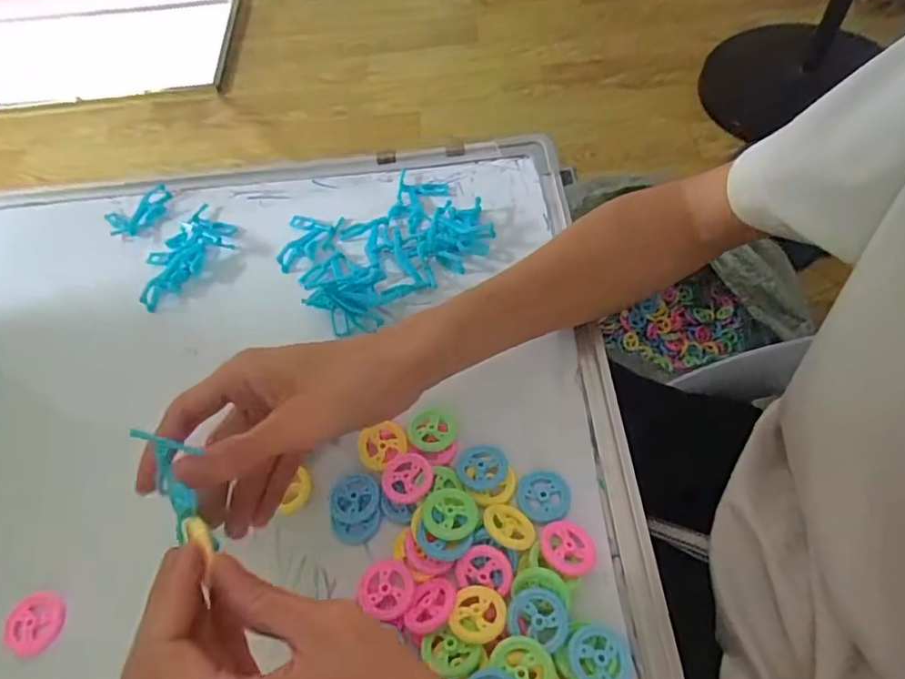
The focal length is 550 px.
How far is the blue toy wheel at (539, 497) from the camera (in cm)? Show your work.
Edge pixels: (515, 497), (570, 497)
Physical size ≈ 3.2 cm
Size in pixels = 570 - 515 = 55 px
Distance = focal length · physical size / size in pixels = 550 · 3.2 / 55 = 32.0 cm
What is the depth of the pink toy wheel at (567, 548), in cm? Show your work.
Edge pixels: (567, 519), (567, 577)
Physical size ≈ 3.1 cm
Size in pixels = 577 - 519 = 58 px
Distance = focal length · physical size / size in pixels = 550 · 3.1 / 58 = 29.4 cm
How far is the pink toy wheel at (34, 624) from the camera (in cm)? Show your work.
Edge pixels: (34, 592), (34, 657)
Physical size ≈ 3.6 cm
Size in pixels = 657 - 592 = 65 px
Distance = focal length · physical size / size in pixels = 550 · 3.6 / 65 = 30.5 cm
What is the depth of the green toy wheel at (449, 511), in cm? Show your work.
Edge pixels: (419, 514), (480, 514)
Physical size ≈ 3.3 cm
Size in pixels = 480 - 419 = 61 px
Distance = focal length · physical size / size in pixels = 550 · 3.3 / 61 = 29.8 cm
